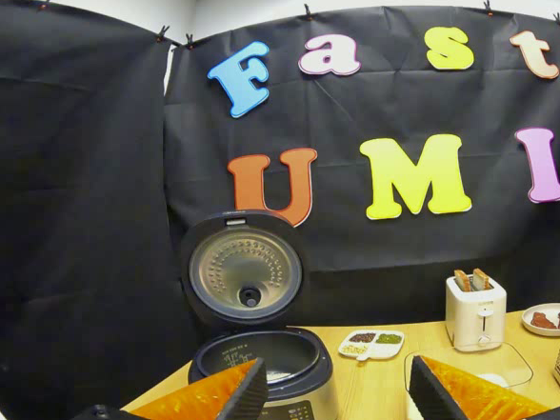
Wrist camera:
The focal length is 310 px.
[request] Which of these two is further from the camera: pixel (245, 134), pixel (369, 210)?
[reply] pixel (245, 134)
[request] What's the z-distance of pixel (241, 30) from the camera, in centimeters? Digits only.
[reply] 115.3
[request] How far away from the viewer does pixel (241, 84) sit, in centimeters? Digits only.
[reply] 111.7
[request] Out of pixel (240, 32) and pixel (384, 77), which one is the farther away?
[reply] pixel (240, 32)
[request] Compute the norm of the vector from pixel (245, 134) to pixel (369, 210). Answer in centimeters. Digits only.
[reply] 54.4
[request] At what distance from the camera does pixel (514, 402) appear, in centimeters? Digits only.
[reply] 6.4
[request] How distant is pixel (241, 84) from pixel (384, 77), in centimeters? Digits only.
[reply] 54.8
